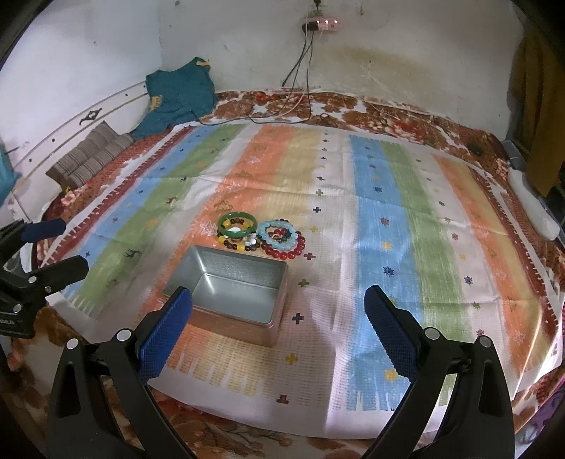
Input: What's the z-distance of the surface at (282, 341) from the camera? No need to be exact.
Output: Approx. 0.25 m
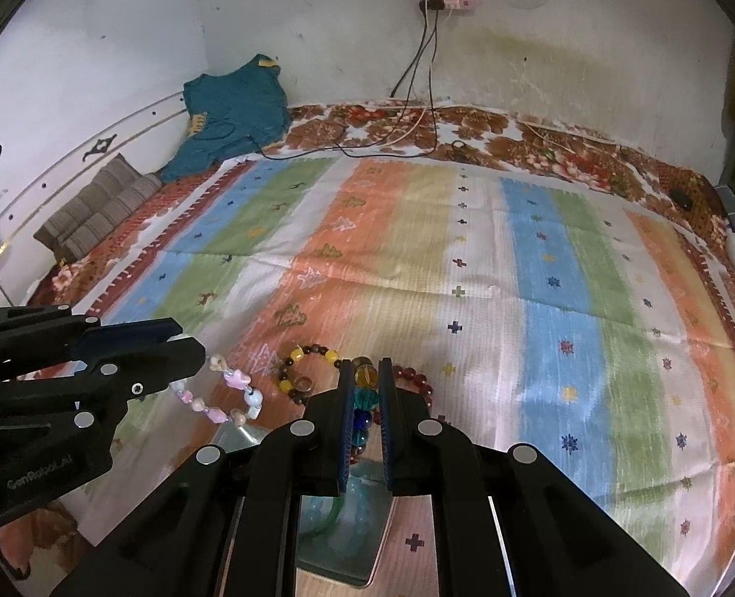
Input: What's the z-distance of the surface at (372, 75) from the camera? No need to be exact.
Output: Approx. 0.82 m
